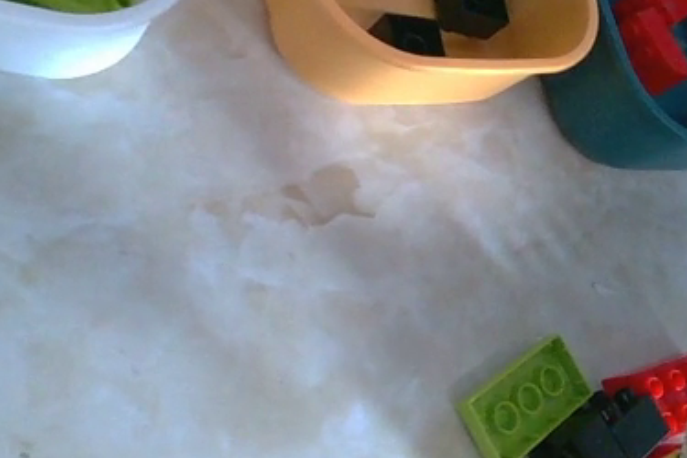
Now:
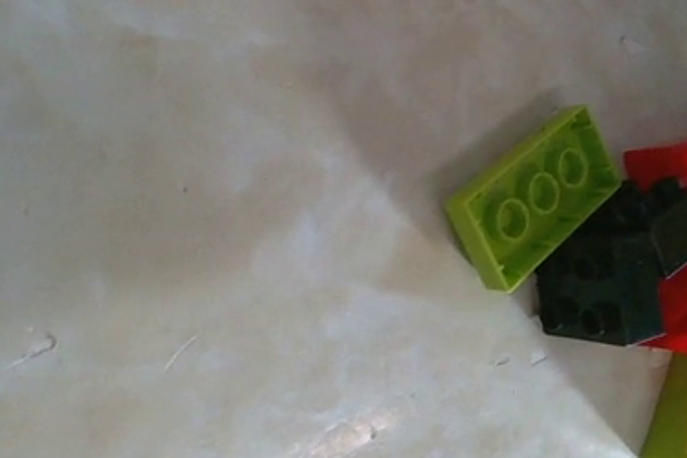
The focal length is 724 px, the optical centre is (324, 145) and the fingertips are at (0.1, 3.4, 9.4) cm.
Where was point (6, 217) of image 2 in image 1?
[176, 392]
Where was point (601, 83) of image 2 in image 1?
[578, 318]
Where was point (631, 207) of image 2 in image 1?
[599, 411]
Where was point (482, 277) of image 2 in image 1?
out of view
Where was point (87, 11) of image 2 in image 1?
[227, 270]
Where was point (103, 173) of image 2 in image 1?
[232, 368]
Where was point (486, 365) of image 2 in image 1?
out of view
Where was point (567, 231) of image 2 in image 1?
[549, 428]
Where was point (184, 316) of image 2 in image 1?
out of view
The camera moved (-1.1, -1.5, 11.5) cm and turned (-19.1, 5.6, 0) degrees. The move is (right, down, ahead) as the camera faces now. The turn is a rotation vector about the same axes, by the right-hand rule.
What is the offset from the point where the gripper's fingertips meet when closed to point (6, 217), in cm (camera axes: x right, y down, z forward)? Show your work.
Match in image 1: (176, 392)
Lens distortion: small
Without the rotation = (176, 392) rotated by (19.1, -5.6, 0) degrees = (110, 144)
Parallax in x = 110 - 6 = 104 px
Pixels from centre = 110 - 324 = -214 px
Depth = (focal length * move right - pixels from centre * move ahead) / parallax = (724 * (-1.1) - (-214) * 11.5) / 104 = (-796.4 - (-2461)) / 104 = 1664.6 / 104 = 16.0 cm
Right of the camera = (x - centre x) * depth / focal length = (6 - 324) * 16.0 / 724 = -7.0 cm
Down from the camera = (y - centre y) * depth / focal length = (217 - 145) * 16.0 / 724 = 1.6 cm
Offset = (right, down, depth) - fingertips = (-7.0, 1.6, 16.0) - (0.1, 3.4, 9.4) = (-7.1, -1.8, 6.6) cm
Would closing now pinch that exact spot? no
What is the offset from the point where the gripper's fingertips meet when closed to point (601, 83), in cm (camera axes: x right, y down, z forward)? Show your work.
Match in image 1: (578, 318)
Lens distortion: small
Without the rotation = (578, 318) rotated by (19.1, -5.6, 0) degrees = (496, 72)
Parallax in x = 496 - 601 = -105 px
Pixels from centre = 496 - 324 = 172 px
Depth = (focal length * move right - pixels from centre * move ahead) / parallax = (724 * (-1.1) - 172 * 11.5) / (-105) = (-796.4 - 1978) / (-105) = -2774.4 / (-105) = 26.4 cm
Right of the camera = (x - centre x) * depth / focal length = (601 - 324) * 26.4 / 724 = 10.1 cm
Down from the camera = (y - centre y) * depth / focal length = (83 - 145) * 26.4 / 724 = -2.3 cm
Offset = (right, down, depth) - fingertips = (10.1, -2.3, 26.4) - (0.1, 3.4, 9.4) = (10.0, -5.7, 17.0) cm
Would closing now pinch that exact spot? no
